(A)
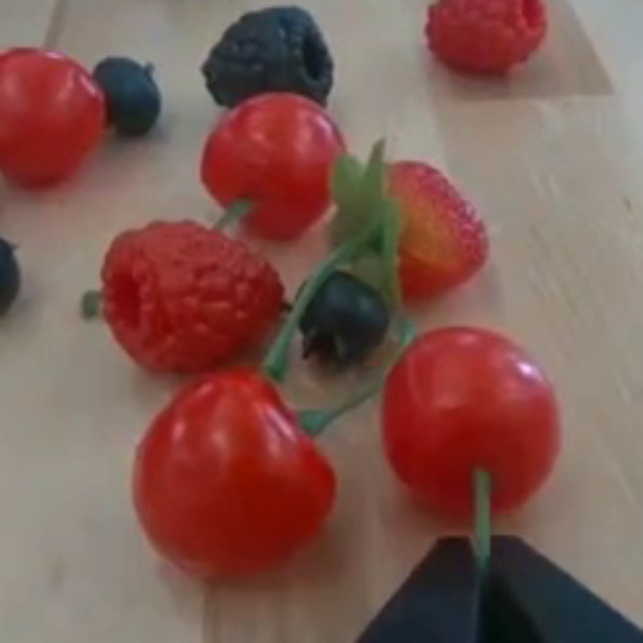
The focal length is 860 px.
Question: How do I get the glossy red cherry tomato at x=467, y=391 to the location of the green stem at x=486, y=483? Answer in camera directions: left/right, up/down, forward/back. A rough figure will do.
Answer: right: 3 mm, down: 12 mm and forward: 2 mm

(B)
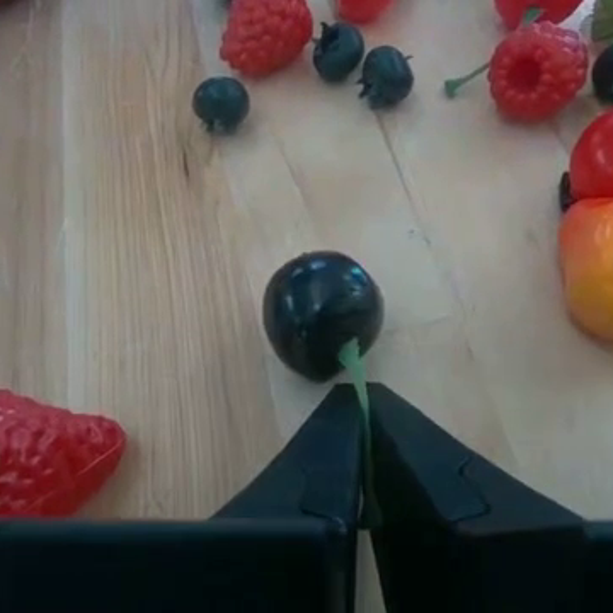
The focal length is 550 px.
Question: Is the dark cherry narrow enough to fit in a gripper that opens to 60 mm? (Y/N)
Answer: Y

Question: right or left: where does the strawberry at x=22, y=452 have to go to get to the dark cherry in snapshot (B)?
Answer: right

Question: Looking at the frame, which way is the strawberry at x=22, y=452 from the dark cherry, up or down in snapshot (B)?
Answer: down

